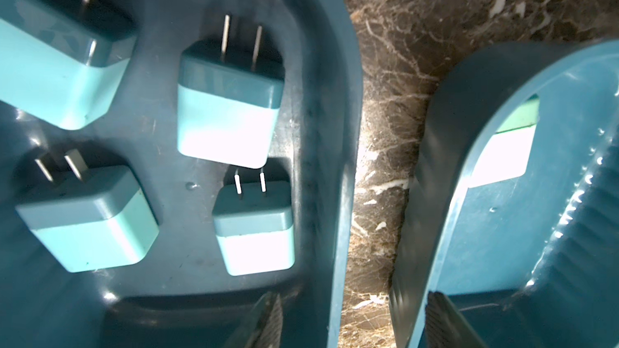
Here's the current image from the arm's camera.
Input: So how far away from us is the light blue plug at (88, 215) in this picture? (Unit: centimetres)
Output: 13.1
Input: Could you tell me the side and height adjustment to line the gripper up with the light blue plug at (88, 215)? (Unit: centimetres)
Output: 12.4 left, 0.3 up
